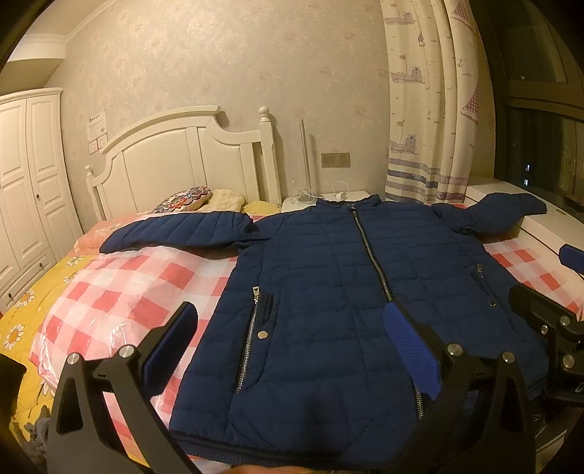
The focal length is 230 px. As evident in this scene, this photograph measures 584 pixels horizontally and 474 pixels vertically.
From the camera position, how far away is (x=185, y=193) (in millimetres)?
1136

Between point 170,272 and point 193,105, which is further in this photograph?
point 193,105

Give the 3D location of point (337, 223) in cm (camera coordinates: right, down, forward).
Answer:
(11.4, -4.0, 54.3)

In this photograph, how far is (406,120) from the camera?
2.861 ft

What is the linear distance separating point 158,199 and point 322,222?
1.274 m

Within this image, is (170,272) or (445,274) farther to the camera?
(170,272)

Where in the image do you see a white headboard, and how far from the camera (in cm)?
(189, 146), 118.6 cm

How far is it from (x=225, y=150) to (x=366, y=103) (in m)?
0.886

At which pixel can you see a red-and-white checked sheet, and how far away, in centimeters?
[120, 292], 31.2 centimeters

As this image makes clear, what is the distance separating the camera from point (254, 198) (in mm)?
1336

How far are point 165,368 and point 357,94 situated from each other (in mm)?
1428

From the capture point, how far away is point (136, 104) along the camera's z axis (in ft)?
3.497

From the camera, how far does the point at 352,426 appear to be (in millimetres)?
143

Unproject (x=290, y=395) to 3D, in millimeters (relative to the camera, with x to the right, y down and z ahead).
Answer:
(0, 152, 182)

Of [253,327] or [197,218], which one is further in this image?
[197,218]

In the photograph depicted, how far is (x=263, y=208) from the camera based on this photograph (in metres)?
1.210

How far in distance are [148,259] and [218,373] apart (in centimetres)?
31.0

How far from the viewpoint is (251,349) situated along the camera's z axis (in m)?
0.245

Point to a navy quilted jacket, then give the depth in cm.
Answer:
(329, 292), 31.9 cm

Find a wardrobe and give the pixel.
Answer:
(25, 182)

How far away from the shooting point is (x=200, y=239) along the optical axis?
18.69 inches
